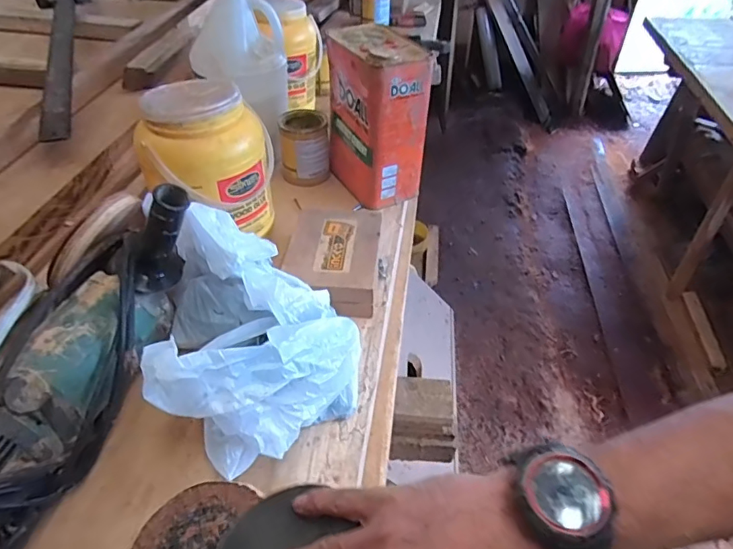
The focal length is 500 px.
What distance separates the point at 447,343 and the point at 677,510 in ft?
4.748

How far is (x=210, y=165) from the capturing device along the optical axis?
0.593 metres

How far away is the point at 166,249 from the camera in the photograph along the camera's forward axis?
1.680 ft

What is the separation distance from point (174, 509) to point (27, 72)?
84.7cm

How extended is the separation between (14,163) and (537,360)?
1.554 metres

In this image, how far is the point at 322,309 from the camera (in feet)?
1.905

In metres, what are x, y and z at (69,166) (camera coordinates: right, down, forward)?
(-0.418, -0.152, 0.701)

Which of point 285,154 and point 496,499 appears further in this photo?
point 285,154

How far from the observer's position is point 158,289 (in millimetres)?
561

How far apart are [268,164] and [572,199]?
2.125 m

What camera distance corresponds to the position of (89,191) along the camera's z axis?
0.722m

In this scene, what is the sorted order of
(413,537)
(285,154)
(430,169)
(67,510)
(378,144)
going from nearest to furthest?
(413,537) → (67,510) → (378,144) → (285,154) → (430,169)

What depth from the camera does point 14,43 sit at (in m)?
1.013

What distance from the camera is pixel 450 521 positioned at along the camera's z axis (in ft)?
0.951

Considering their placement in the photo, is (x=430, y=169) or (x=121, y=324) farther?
(x=430, y=169)

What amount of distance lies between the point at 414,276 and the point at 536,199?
1029 millimetres

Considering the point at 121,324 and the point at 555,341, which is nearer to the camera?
the point at 121,324

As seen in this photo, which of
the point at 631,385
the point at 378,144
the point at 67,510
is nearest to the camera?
the point at 67,510

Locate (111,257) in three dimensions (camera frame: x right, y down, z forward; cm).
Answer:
(-28.6, -2.0, 56.0)

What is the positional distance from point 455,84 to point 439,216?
75.3 cm

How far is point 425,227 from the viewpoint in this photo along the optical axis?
209.8 cm

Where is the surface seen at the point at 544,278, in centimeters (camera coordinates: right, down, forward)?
(74.2, 1.8, 208.1)

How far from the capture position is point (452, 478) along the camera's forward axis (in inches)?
12.34
